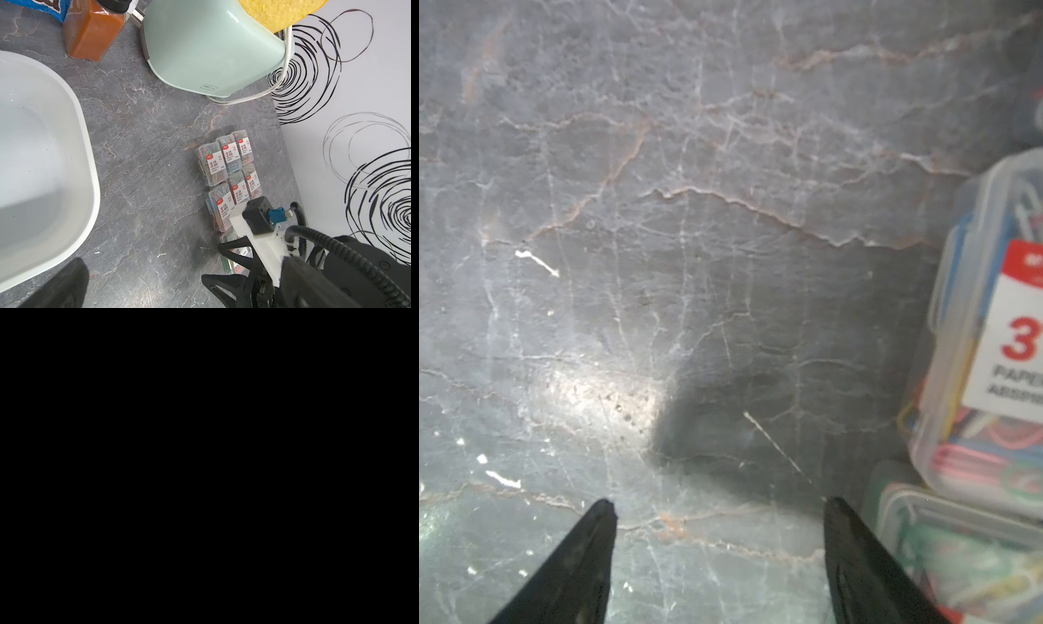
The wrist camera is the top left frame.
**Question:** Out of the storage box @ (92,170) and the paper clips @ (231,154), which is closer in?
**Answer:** storage box

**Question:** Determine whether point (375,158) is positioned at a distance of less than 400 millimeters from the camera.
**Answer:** nope

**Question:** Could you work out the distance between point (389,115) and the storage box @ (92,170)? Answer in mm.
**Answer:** 709

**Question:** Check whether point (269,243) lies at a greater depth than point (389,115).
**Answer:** nope

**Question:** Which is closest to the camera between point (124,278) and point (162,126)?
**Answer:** point (124,278)

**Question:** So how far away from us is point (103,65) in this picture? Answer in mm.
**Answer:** 277

